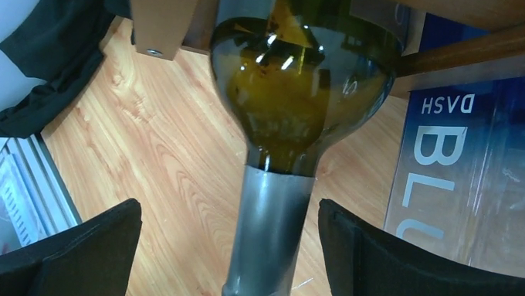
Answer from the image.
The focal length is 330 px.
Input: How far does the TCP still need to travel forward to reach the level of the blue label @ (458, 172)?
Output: approximately 11 mm
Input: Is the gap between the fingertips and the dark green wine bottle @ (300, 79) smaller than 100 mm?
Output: yes
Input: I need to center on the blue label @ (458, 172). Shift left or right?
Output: right
